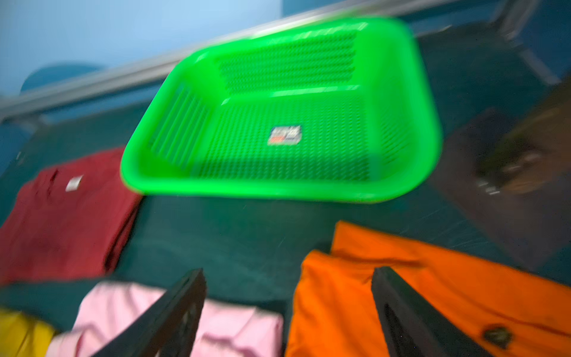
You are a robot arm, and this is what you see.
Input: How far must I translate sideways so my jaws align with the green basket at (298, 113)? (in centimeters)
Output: 2.4 to the right
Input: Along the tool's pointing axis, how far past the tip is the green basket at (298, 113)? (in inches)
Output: 12.8
